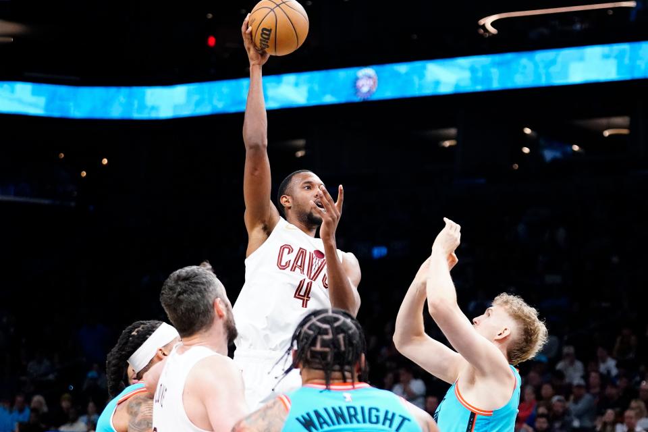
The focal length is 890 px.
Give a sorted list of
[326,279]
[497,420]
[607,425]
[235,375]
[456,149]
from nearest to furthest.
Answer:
[235,375] → [497,420] → [326,279] → [607,425] → [456,149]

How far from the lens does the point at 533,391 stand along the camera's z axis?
34.0 feet

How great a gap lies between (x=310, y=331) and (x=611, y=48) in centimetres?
1329

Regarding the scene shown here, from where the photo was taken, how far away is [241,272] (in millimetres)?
16828

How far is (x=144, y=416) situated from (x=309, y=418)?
4.84 ft

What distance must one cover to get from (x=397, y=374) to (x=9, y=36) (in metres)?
14.5

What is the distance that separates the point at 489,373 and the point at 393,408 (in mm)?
1095

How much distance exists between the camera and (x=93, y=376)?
14516mm

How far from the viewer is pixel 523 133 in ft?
60.1

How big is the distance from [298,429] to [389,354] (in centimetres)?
1041

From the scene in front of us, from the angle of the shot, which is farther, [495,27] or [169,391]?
[495,27]

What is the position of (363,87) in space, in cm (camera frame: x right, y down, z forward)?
(74, -242, 1669)

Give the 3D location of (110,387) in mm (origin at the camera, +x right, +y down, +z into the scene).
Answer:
(-1048, 839, 4344)

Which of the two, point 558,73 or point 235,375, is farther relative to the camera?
point 558,73

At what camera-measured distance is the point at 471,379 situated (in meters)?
3.81

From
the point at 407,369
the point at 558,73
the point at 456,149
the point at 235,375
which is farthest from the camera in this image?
the point at 456,149

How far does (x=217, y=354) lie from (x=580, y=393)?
26.1ft

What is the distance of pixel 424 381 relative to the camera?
11.9 meters

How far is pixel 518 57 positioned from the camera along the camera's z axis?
15344 millimetres

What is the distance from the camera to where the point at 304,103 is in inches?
675

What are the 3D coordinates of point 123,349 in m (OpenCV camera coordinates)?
(-0.93, 0.62, 4.12)

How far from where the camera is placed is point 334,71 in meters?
16.9

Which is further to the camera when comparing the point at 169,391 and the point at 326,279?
the point at 326,279
